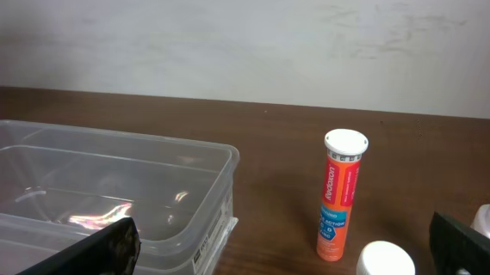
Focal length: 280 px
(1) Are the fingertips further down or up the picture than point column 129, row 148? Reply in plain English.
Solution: The fingertips are further down in the picture.
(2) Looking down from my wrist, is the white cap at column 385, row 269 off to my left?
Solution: no
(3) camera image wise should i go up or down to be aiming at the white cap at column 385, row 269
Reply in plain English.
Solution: In the wrist camera frame, the gripper points at the white cap at column 385, row 269 by going down.
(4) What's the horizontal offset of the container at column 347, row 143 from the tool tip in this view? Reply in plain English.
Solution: Compared with the fingertips, the container at column 347, row 143 sits off to the side by 57 mm to the right.
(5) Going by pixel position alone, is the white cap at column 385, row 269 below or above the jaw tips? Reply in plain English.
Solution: The white cap at column 385, row 269 appears below the jaw tips in the photo.
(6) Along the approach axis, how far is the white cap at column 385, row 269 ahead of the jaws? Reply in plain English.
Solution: Depth-wise, along the approach, the white cap at column 385, row 269 lies in front of the fingers by 33 mm.
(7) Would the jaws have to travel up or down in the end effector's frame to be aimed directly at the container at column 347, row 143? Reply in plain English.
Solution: In the gripper frame, pointing straight at the container at column 347, row 143 requires the gripper to move down.
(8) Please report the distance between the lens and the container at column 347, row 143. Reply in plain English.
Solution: Along the camera's viewing axis, the container at column 347, row 143 is 219 mm out.
